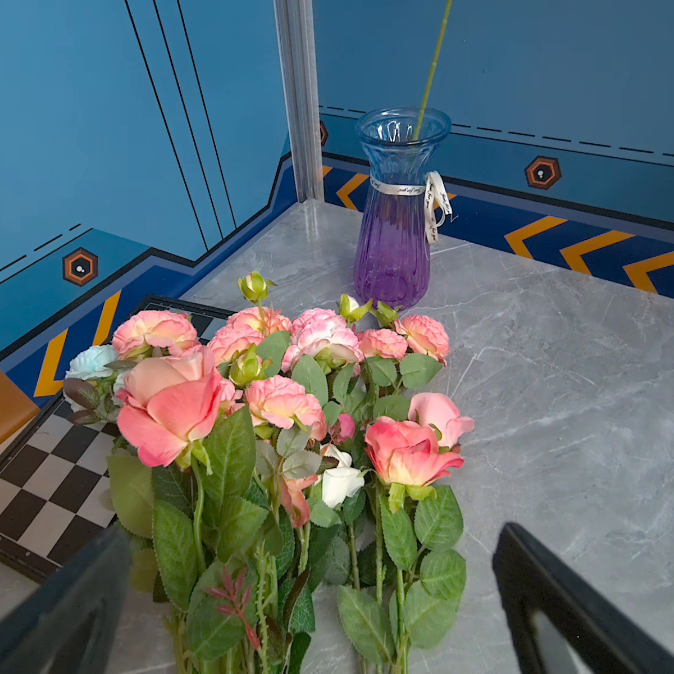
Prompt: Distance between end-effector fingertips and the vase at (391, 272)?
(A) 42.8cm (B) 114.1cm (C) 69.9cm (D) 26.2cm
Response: A

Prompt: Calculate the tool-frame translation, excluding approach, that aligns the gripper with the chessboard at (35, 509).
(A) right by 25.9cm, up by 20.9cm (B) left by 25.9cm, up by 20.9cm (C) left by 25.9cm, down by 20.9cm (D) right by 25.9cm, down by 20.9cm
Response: C

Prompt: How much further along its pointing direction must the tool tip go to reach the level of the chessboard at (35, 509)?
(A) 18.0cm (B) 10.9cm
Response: A

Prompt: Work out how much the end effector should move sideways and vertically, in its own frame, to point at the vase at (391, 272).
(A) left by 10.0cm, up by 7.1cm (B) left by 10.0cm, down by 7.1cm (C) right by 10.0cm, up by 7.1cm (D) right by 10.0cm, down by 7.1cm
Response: D

